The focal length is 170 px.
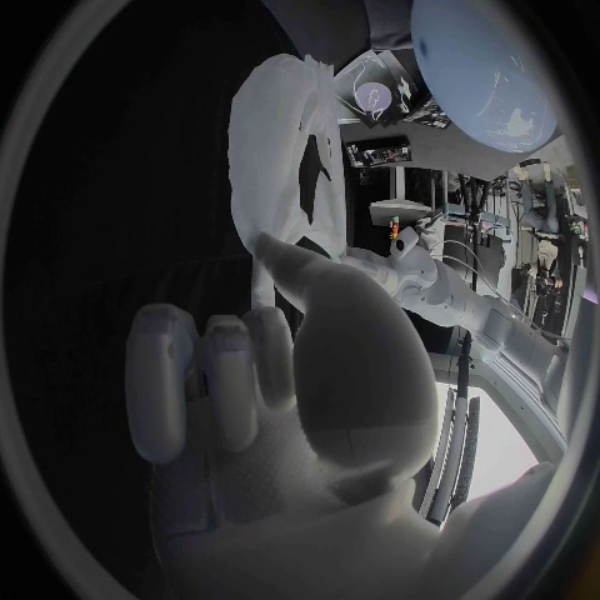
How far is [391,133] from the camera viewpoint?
33.2 cm

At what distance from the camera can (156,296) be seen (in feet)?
0.983

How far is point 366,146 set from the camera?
40.4cm
